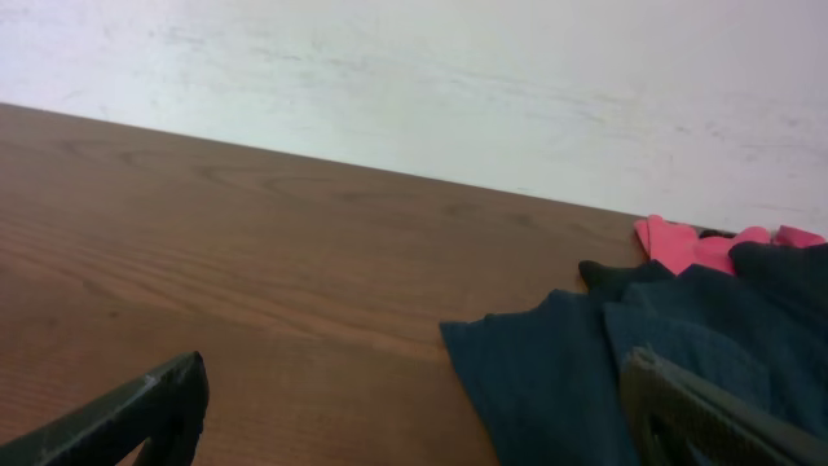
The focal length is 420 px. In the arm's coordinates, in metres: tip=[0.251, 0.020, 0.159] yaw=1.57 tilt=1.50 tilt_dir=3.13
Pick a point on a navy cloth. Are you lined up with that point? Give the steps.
Navy cloth: at (738, 328)
Where the gripper would land, going straight down: below the image
Error right in the image ≈ 0.291 m
Error up in the image ≈ 0.202 m
Image right, in the arm's axes = (cos(yaw), sin(yaw)) = (cos(1.57), sin(1.57)) = (0.001, 1.000)
Image up, in the arm's axes = (-sin(yaw), cos(yaw)) = (-1.000, 0.001)
Move = error right × image right + error up × image up = 0.291 × (0.001, 1.000) + 0.202 × (-1.000, 0.001) = (-0.202, 0.291) m
Target = tip + move = (0.251, 0.020) + (-0.202, 0.291) = (0.049, 0.311) m
Length of the move = √((-0.202)² + 0.291²) = 0.354 m
Lined up (within 0.02 m)? 0.354 ≥ 0.02, so no
